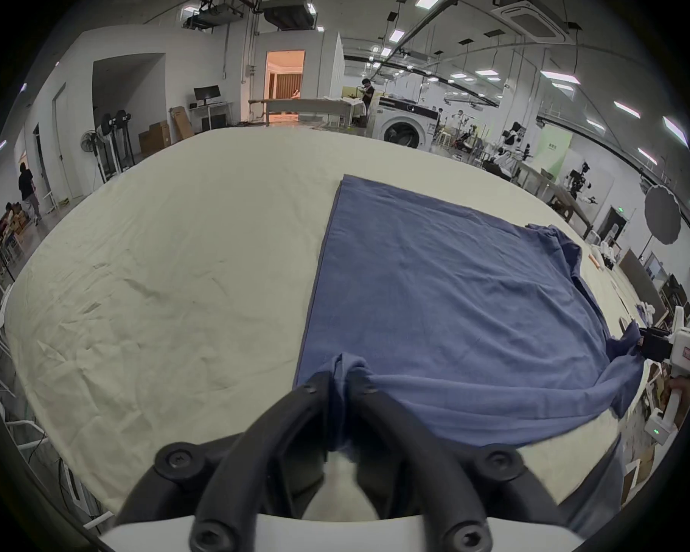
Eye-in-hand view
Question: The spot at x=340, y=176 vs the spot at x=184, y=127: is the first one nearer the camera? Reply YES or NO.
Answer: YES

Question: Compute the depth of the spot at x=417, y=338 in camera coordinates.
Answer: The spot at x=417, y=338 sits about 169 millimetres away.

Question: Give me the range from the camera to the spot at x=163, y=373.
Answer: Somewhere near 108 millimetres.

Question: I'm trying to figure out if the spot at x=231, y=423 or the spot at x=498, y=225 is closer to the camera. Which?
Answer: The spot at x=231, y=423, it seems.

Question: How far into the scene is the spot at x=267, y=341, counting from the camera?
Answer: Approximately 145 millimetres.

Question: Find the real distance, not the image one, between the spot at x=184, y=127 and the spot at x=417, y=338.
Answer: Around 5935 millimetres, point to point.

